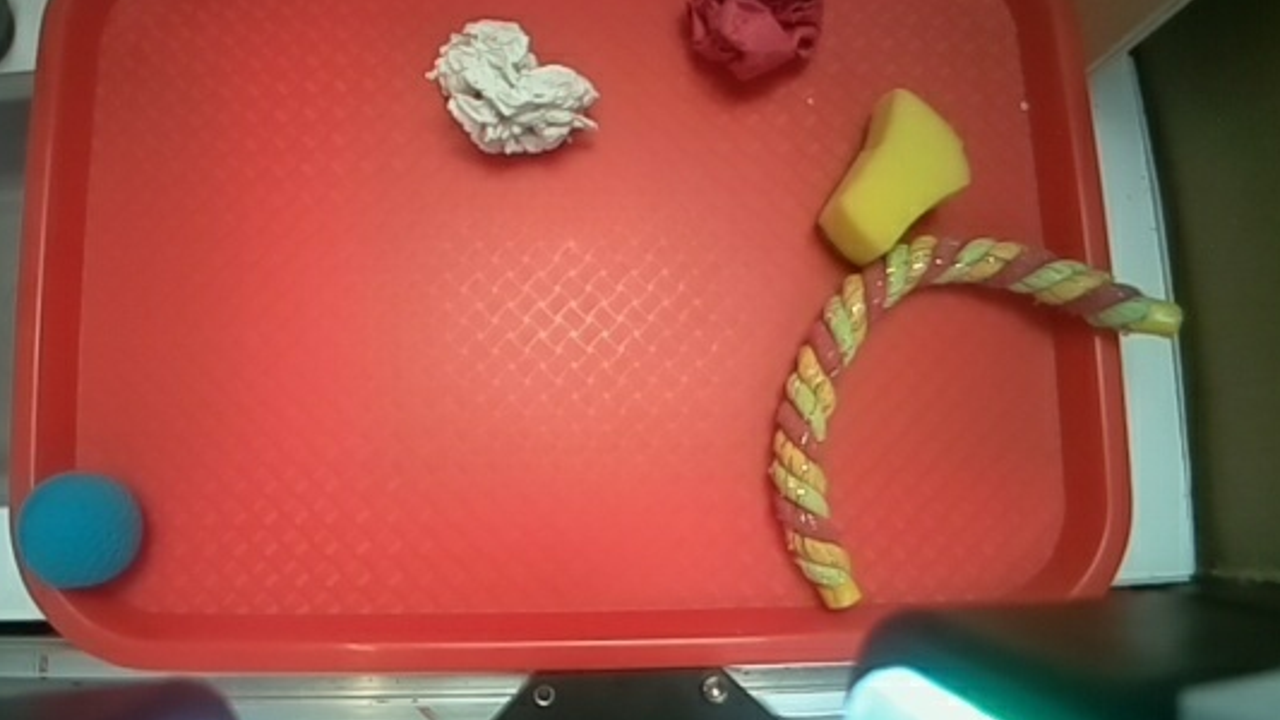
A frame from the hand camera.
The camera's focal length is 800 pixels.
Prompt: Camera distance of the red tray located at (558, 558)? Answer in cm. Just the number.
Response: 28.7

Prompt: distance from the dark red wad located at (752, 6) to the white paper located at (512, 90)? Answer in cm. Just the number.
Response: 9.0

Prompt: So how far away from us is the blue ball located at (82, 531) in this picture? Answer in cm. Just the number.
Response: 26.4

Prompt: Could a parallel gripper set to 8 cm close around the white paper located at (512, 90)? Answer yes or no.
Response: Yes

